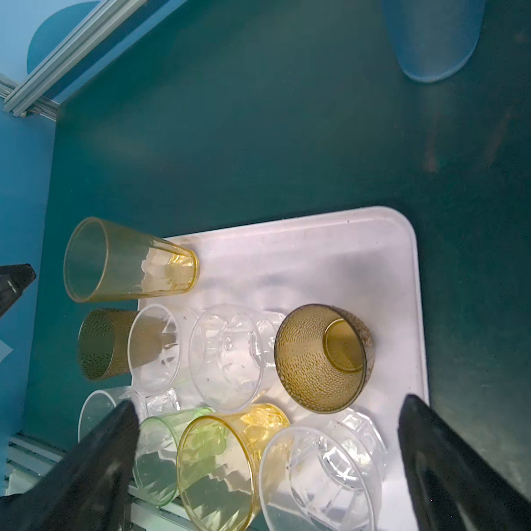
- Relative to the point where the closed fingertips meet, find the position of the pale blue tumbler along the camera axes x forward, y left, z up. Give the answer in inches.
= [5.6, -5.4, 8.3]
